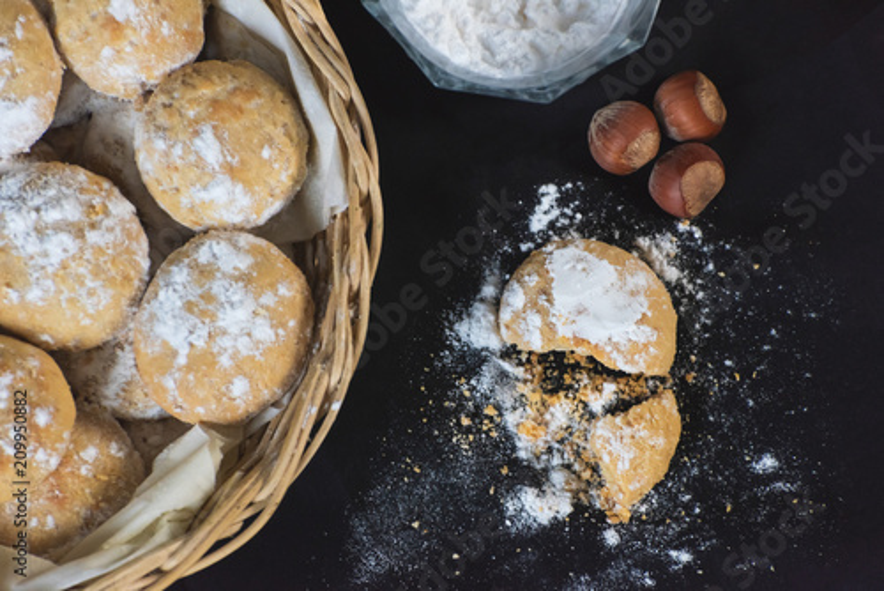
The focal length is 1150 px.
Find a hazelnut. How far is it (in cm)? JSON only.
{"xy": [686, 179], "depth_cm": 31.4}
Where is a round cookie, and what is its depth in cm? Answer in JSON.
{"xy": [223, 328], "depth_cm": 27.0}
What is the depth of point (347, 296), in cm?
27.4
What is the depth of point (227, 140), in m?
0.27
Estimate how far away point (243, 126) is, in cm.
27.3
